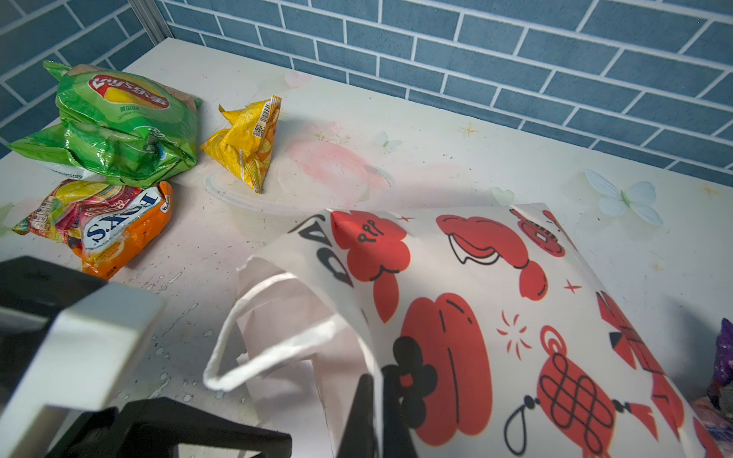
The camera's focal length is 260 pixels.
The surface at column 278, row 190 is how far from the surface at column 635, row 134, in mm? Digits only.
568
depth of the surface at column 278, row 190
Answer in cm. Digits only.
36.4
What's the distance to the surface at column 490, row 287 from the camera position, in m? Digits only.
0.156
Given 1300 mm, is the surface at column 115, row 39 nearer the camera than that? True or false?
True.
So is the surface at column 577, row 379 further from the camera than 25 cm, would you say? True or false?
False.
